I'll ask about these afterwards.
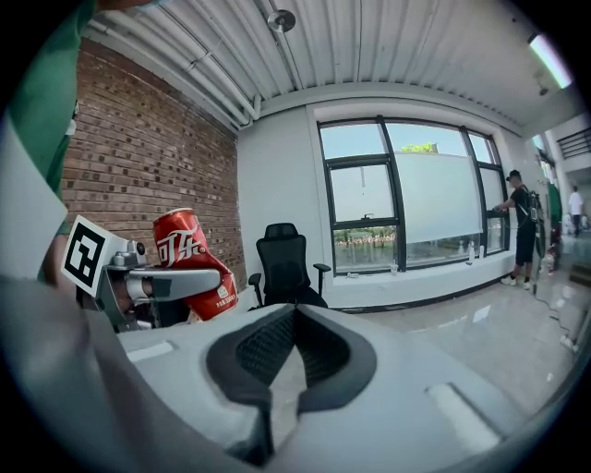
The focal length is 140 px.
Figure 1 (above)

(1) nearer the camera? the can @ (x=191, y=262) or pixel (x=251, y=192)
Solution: Pretty sure it's the can @ (x=191, y=262).
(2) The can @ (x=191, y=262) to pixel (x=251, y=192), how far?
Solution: Somewhere around 1.69 m.
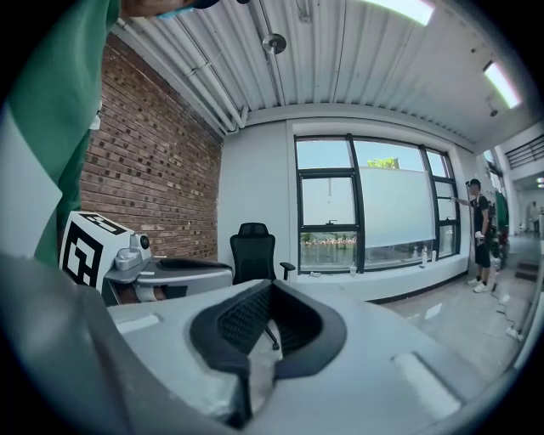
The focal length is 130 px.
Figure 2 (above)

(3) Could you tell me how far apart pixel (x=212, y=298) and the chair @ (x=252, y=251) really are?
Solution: Somewhere around 1.36 m.
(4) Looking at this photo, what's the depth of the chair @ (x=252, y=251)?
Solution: 1.37 m or so.
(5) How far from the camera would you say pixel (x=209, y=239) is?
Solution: About 1.56 m from the camera.
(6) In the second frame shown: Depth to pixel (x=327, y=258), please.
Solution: Estimated at 1.75 m.
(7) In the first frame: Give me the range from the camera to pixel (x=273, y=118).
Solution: 1.54 m from the camera.
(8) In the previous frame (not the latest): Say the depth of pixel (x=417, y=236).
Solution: 1.50 m or so.
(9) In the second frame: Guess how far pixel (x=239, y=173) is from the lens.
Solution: Maybe 1.73 m.
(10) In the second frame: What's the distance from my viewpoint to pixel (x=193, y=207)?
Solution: The depth is 1.30 m.
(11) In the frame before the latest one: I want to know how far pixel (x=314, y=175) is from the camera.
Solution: That's 1.47 m.
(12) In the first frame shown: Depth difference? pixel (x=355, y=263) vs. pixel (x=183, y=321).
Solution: Pixel (x=355, y=263) is 1.62 m farther back.
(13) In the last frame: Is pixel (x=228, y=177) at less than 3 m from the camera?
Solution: Yes.
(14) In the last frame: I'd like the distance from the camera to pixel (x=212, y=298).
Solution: Looks like 0.07 m.
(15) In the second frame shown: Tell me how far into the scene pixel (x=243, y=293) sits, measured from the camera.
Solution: 0.08 m from the camera.
